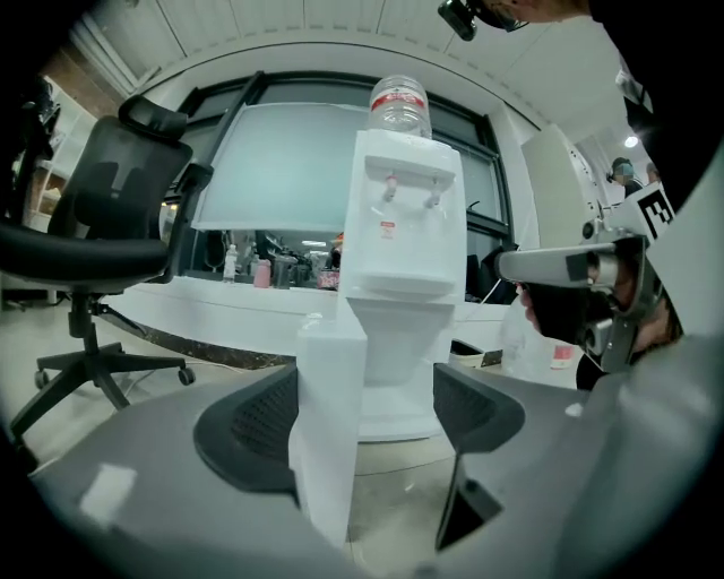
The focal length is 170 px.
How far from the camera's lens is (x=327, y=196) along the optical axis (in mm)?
1059

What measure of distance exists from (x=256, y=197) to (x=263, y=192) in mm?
57

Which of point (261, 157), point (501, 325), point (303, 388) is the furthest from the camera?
point (261, 157)

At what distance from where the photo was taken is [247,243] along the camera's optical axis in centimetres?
104.6

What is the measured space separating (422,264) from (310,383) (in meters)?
0.369

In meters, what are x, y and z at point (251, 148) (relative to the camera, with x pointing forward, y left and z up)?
(0.963, 0.864, 1.066)

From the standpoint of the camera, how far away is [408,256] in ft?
1.284

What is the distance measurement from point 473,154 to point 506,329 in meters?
1.614

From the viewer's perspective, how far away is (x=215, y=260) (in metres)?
1.019

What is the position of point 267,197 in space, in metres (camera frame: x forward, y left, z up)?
(1.000, 0.656, 0.610)

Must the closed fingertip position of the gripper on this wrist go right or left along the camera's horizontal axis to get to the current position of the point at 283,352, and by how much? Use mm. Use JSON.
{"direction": "left", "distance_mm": 361}

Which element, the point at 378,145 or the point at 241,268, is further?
the point at 241,268

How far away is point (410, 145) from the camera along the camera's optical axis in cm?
36.1

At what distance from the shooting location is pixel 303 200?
1.037m

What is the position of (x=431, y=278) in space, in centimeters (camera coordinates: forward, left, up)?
(33.3, -13.8, 1.6)

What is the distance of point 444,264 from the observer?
39.6 centimetres

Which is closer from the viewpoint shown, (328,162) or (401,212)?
(401,212)

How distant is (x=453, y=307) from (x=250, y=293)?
765 millimetres

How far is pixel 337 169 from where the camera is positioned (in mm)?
1064

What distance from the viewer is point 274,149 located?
0.992 meters

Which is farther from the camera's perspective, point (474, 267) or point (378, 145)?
point (474, 267)

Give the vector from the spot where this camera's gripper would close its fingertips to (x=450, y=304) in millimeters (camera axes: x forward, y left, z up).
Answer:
(262, -195, 11)

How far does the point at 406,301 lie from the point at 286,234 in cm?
101.6

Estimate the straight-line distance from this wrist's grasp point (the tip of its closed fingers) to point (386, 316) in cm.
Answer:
25.4

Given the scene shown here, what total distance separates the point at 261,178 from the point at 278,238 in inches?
18.39

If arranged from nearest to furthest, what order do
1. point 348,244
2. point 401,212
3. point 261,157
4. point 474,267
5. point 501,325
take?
point 348,244 < point 401,212 < point 501,325 < point 261,157 < point 474,267

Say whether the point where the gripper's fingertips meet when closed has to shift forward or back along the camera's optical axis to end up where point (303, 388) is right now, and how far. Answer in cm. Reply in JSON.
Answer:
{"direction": "back", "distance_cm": 2.8}
